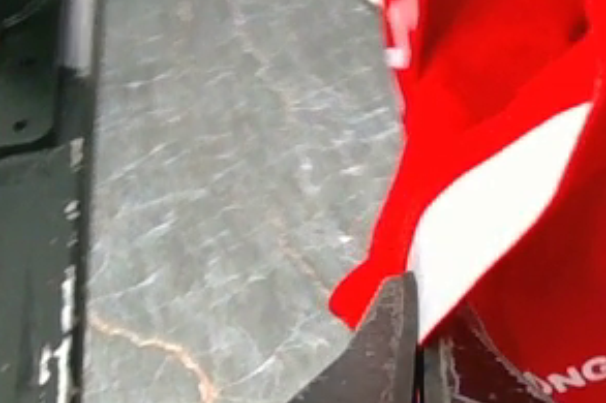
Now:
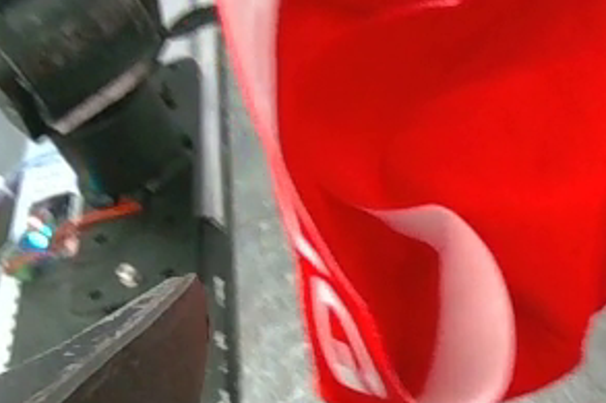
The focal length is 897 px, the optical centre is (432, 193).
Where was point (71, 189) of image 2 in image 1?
out of view
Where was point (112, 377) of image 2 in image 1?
on the gripper
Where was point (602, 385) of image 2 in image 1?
hidden
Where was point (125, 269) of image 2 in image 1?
out of view
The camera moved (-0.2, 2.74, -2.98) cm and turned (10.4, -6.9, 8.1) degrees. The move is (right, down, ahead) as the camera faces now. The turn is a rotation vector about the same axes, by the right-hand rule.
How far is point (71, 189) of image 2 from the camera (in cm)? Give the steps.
Match in image 1: out of view, so can't triangulate
Depth ≈ 53.0 cm
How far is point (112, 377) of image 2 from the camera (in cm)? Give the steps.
Match in image 1: it moves with the camera, so can't triangulate
Depth ≈ 10.4 cm
